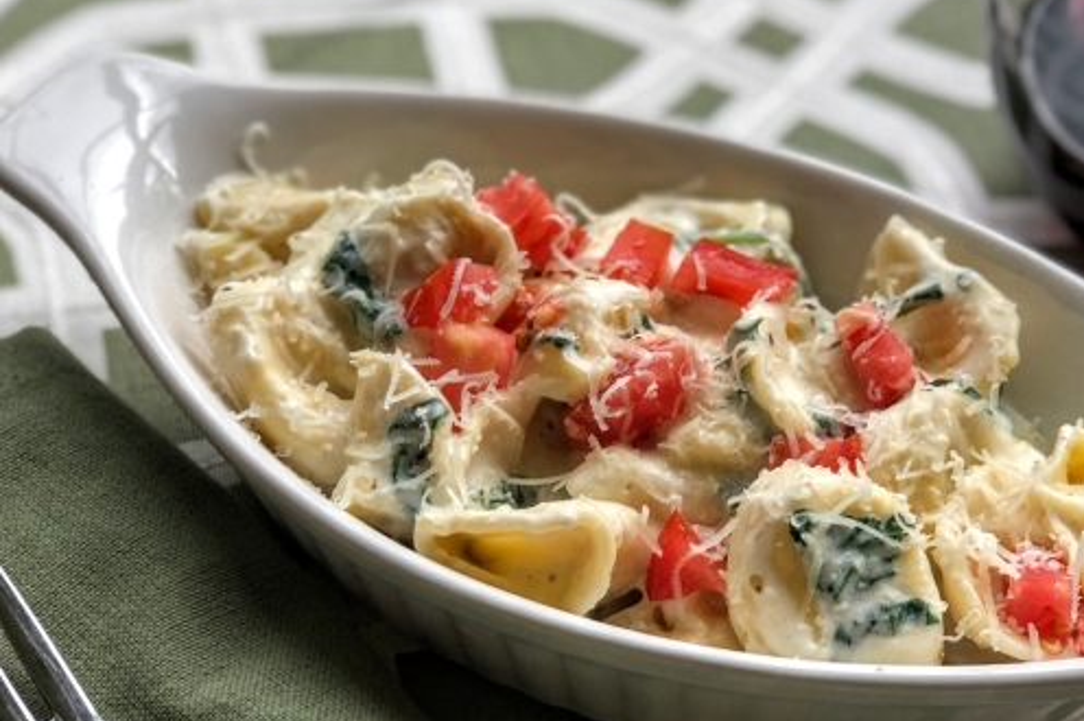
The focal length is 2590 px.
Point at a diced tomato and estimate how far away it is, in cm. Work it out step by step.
Position in the image: (637, 394)
Edges: (575, 444), (691, 348)
Apparent size = √((691 - 575)² + (444 - 348)²) = 151 px
Physical size ≈ 2.5 cm
Distance = focal length × physical size / apparent size = 2590 × 2.5 / 151 = 42.9 cm
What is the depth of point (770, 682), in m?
0.385
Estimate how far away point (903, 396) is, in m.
0.440
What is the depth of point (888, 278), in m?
0.458
